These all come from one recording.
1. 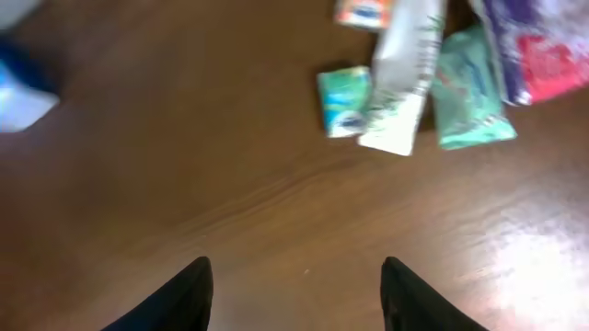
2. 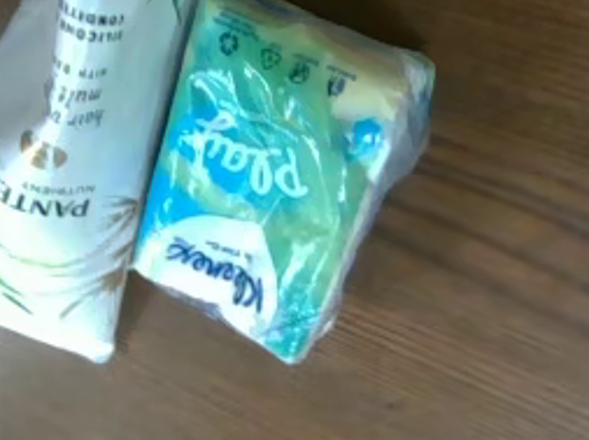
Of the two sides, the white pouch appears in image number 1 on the right.
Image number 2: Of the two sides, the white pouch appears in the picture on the left.
